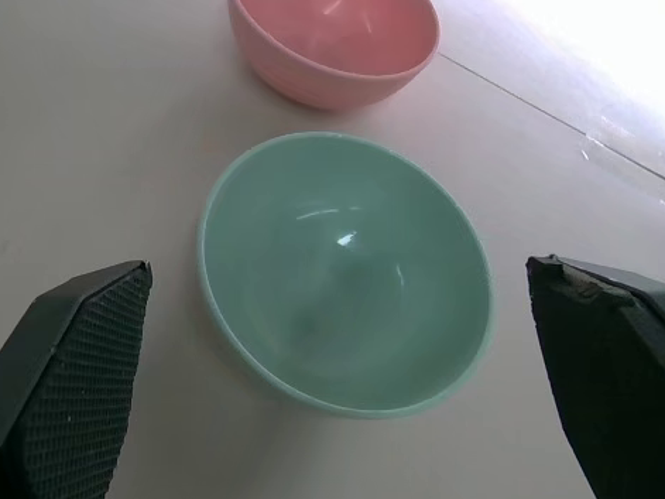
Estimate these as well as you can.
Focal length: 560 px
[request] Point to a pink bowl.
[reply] (332, 14)
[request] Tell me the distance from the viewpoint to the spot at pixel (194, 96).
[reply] 30.1 centimeters.
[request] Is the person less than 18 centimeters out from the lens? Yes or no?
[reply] I can't see the person here.
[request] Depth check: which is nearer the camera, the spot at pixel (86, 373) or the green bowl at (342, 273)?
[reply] The spot at pixel (86, 373).
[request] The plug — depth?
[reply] I don't see any plug in this image.
